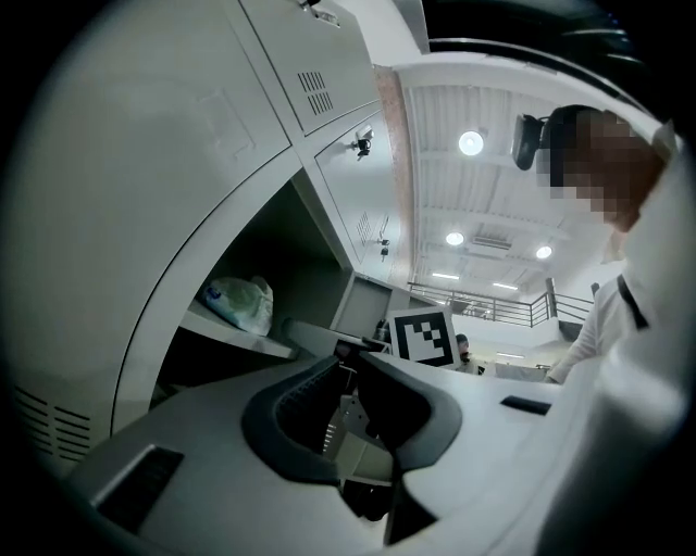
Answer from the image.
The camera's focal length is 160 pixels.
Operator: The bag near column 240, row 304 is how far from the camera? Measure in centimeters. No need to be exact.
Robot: 27 centimeters.
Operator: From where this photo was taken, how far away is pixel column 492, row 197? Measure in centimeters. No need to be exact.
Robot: That's 301 centimeters.
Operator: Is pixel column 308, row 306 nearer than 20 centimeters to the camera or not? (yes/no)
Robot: no
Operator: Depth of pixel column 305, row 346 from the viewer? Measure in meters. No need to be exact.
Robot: Pixel column 305, row 346 sits about 0.19 meters away.
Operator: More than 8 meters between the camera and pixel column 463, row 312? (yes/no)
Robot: no
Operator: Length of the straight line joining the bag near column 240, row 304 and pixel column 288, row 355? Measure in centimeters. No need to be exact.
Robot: They're about 14 centimeters apart.
